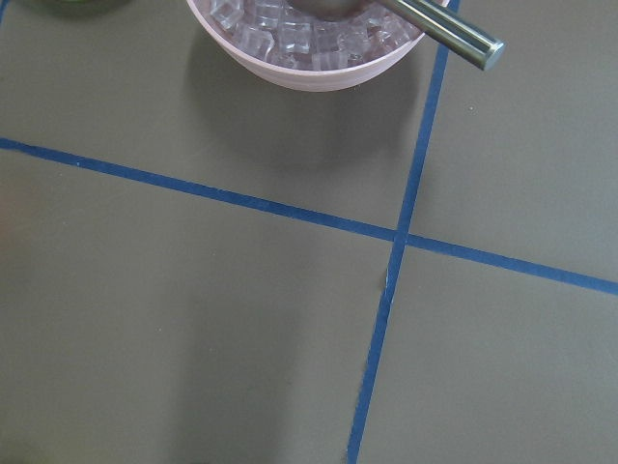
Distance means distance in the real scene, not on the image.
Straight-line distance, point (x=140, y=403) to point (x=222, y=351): 8.2 cm.
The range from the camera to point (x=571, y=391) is 37.0 cm.
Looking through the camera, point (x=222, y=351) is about 37.9 cm away.
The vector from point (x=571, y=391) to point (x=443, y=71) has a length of 29.6 cm.
